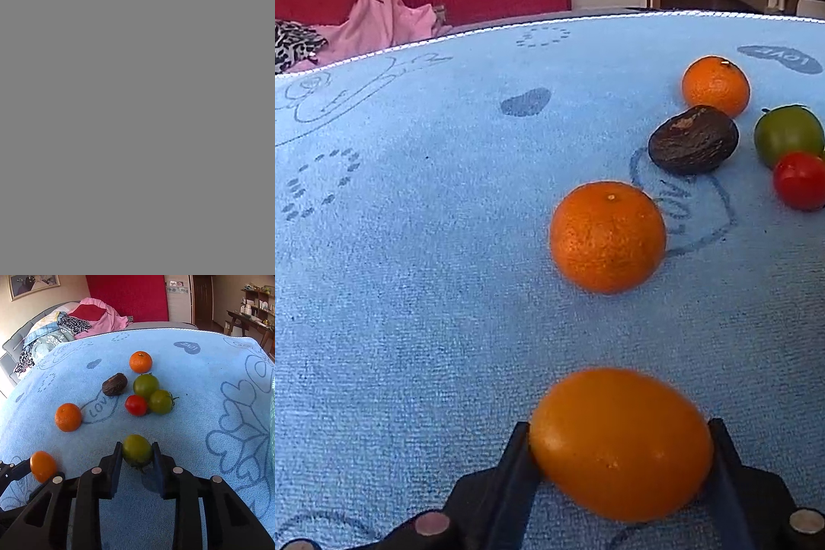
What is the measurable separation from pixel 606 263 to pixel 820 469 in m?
0.091

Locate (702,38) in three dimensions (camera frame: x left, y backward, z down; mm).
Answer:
(-128, -366, -215)

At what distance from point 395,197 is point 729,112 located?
18.3cm

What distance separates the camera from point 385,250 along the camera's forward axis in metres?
0.192

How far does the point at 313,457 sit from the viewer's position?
5.03 inches

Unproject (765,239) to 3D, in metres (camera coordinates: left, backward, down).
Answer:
(-0.086, -0.175, -0.016)

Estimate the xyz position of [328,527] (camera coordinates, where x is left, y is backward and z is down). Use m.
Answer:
(0.068, -0.111, 0.070)

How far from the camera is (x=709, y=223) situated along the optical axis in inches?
7.28

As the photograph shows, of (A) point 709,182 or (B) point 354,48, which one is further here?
(B) point 354,48

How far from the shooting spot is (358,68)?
39.2 cm

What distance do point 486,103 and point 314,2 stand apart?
1.600m

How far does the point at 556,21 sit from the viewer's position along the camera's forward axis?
1.473ft

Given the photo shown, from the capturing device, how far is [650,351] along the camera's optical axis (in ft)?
0.474

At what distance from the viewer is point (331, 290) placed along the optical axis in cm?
17.9

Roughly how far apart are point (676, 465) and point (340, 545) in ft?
0.315

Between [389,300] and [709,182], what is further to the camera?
[709,182]

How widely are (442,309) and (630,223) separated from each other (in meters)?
0.072

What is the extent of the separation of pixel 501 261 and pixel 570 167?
0.068m

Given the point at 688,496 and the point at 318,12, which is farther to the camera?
the point at 318,12

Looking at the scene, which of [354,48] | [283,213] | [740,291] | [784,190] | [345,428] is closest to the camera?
[345,428]

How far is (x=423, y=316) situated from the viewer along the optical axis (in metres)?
0.164

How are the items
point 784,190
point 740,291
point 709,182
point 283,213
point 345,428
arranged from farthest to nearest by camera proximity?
point 283,213 → point 709,182 → point 784,190 → point 740,291 → point 345,428

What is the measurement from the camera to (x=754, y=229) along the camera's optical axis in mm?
180
